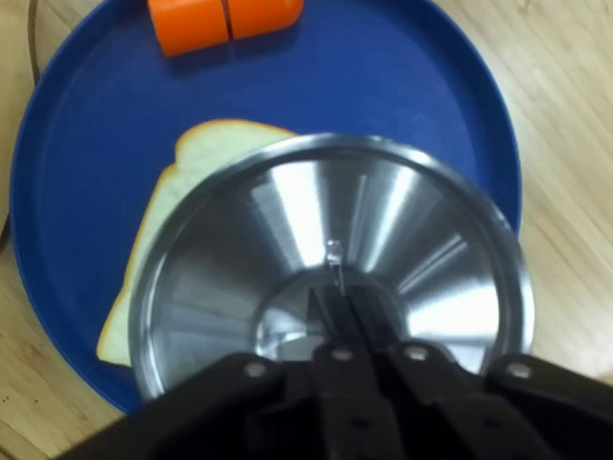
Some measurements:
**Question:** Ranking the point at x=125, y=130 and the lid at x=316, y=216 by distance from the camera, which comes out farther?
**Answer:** The point at x=125, y=130

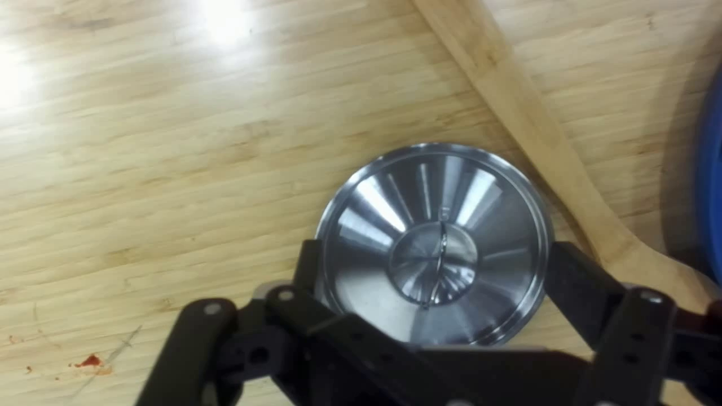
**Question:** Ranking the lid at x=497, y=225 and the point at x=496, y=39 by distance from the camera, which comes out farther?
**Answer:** The lid at x=497, y=225

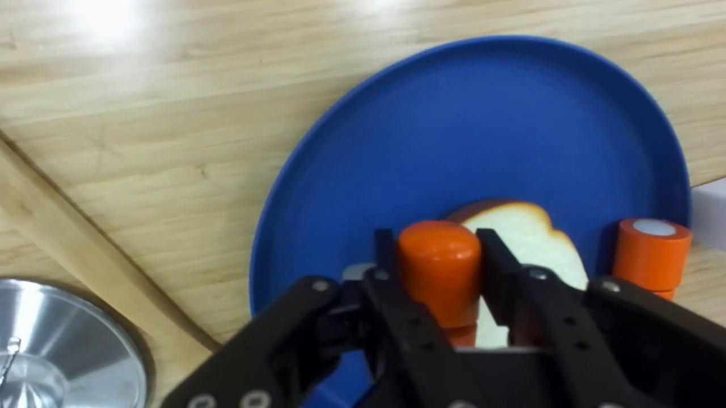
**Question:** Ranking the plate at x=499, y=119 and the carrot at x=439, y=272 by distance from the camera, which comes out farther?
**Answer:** The plate

